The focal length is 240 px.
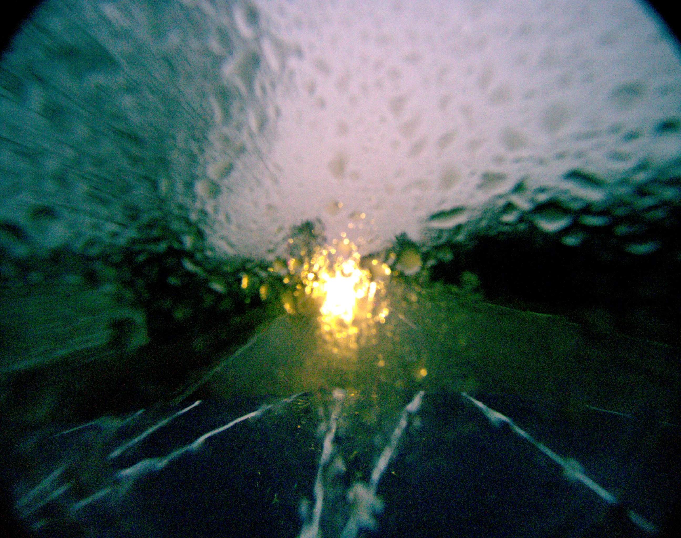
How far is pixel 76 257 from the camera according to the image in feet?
19.4

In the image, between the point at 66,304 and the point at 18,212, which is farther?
the point at 66,304

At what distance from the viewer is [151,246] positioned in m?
7.01

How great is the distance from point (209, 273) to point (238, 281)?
318 cm

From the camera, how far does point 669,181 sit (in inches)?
332

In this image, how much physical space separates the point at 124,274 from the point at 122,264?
358mm

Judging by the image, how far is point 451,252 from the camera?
23.6 meters

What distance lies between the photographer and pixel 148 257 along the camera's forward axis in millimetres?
7682

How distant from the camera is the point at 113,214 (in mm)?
7212

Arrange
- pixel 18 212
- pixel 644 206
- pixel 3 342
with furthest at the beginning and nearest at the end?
pixel 3 342
pixel 644 206
pixel 18 212

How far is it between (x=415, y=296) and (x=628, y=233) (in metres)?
8.78

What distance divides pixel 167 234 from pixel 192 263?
1765 millimetres

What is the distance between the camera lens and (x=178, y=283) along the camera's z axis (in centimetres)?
732

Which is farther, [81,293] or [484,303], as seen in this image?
[81,293]

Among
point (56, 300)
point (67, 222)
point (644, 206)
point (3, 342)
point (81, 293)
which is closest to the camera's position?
point (67, 222)

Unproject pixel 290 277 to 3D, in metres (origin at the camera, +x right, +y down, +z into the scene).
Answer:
(-4.30, 0.48, 19.89)

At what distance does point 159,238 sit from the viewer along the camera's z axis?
728cm

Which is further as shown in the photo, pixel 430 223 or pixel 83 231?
pixel 430 223

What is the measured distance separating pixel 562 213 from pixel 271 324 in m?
14.6

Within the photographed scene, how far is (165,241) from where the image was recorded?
7.63 meters

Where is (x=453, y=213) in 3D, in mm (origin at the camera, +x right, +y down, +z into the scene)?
(10604, -5472, 22613)

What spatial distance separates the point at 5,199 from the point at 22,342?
13.9 m

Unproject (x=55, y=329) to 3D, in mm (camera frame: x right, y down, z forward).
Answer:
(-18652, 3724, 15574)
